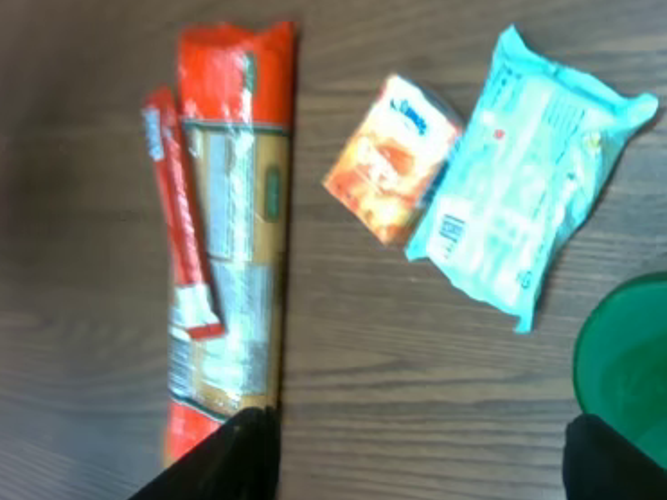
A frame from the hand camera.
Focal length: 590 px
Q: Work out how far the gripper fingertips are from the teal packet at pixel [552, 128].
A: 196 mm
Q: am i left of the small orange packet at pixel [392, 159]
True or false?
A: false
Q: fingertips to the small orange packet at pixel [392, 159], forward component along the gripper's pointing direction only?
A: 217 mm
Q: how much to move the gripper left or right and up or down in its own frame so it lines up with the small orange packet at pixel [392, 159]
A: 16 mm left; 22 mm down
